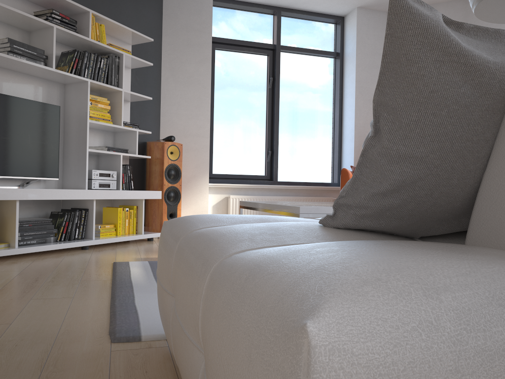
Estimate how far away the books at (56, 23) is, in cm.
365.7
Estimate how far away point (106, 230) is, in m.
3.966
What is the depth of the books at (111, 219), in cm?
409.7
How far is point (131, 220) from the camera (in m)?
4.266
